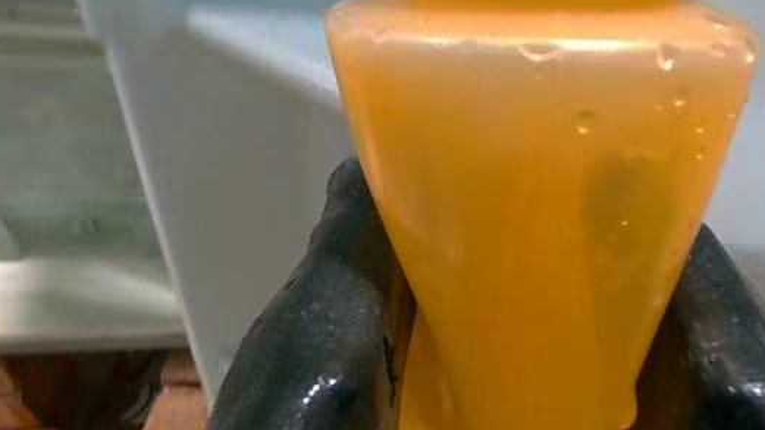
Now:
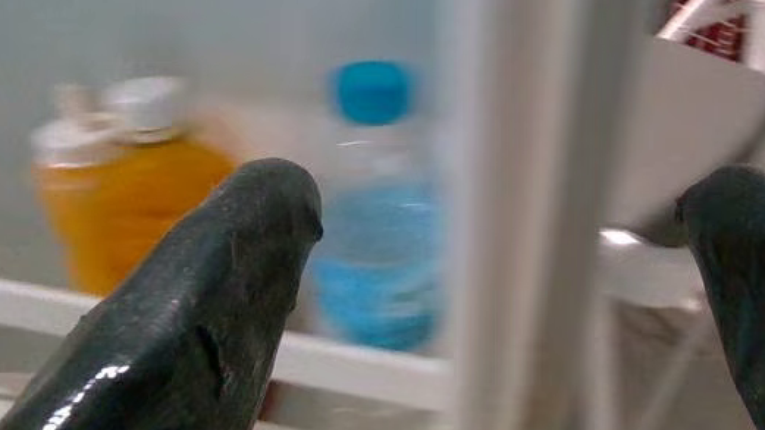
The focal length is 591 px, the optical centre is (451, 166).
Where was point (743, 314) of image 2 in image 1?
on the gripper
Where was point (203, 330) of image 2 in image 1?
on the gripper
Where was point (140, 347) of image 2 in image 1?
on the gripper
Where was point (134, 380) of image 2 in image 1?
on the gripper
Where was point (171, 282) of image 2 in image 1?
on the gripper
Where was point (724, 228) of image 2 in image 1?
on the gripper
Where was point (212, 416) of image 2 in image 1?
on the gripper
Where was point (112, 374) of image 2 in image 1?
on the gripper
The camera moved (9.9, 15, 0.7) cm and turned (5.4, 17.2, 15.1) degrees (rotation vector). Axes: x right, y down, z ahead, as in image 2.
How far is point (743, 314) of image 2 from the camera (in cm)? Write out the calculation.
Same point in image 1: it moves with the camera, so can't triangulate
Estimated depth ≈ 8.2 cm
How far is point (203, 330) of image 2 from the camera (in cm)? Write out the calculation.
Same point in image 1: it moves with the camera, so can't triangulate
Estimated depth ≈ 6.1 cm
